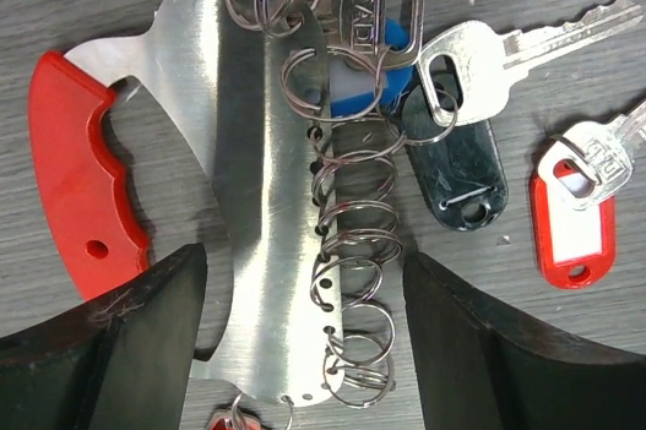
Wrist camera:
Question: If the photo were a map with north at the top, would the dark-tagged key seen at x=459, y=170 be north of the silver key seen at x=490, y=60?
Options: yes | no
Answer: no

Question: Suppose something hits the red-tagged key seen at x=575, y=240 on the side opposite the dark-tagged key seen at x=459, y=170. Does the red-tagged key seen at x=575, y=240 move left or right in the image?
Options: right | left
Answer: left

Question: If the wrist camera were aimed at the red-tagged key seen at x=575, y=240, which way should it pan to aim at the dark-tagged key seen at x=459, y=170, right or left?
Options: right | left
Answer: left

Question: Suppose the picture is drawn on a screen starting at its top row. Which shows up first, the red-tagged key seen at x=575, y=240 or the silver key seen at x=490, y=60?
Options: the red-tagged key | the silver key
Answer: the silver key

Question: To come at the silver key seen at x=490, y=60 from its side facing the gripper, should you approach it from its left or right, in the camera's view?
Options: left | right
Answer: left

